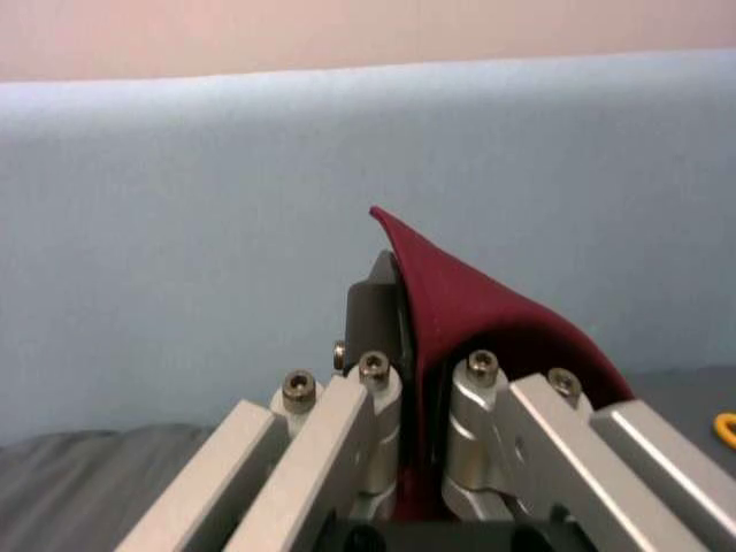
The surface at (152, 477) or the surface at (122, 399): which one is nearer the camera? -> The surface at (152, 477)
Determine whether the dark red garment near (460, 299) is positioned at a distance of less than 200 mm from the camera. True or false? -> True
